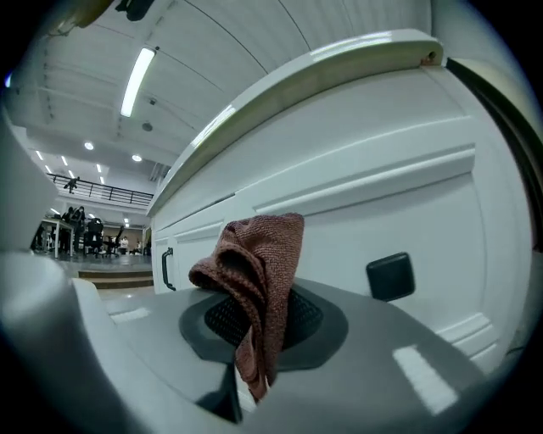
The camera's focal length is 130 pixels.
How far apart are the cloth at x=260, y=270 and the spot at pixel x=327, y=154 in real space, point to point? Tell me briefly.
It comes to 10.8 cm.
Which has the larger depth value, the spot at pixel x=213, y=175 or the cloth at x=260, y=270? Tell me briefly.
The spot at pixel x=213, y=175, I'd say.
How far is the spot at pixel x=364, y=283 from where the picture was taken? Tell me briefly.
It's about 8.1 cm away.
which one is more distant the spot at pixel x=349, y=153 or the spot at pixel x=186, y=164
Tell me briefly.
The spot at pixel x=186, y=164 is further.
